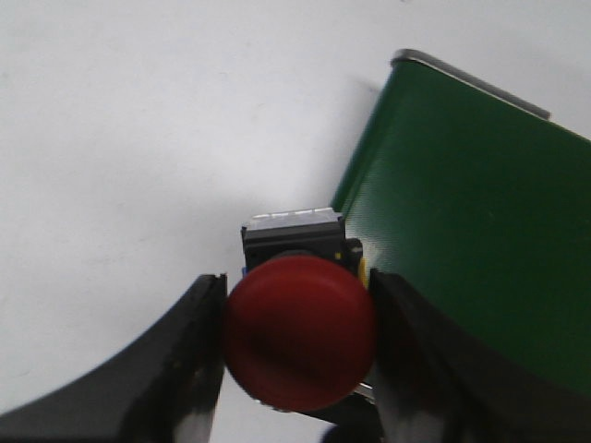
Measured from the camera, is the spot at [221, 415] farther than the spot at [205, 316]?
Yes.
If I'm looking through this camera, how far away is the spot at [331, 106]? (Unit: mm)
289 mm.
For this image, determine the depth of the spot at [6, 316]. (Unit: mm)
268 mm.
Which is closer to where the photo was taken from, the spot at [339, 233] or the spot at [258, 76]?
The spot at [339, 233].
What distance separates the spot at [314, 197] from the camera? (Unit: mm)
286 mm.
Estimate, in the real 3D scene, the distance from the spot at [205, 316] to the spot at [258, 76]. (Unit: mm)
214 mm.
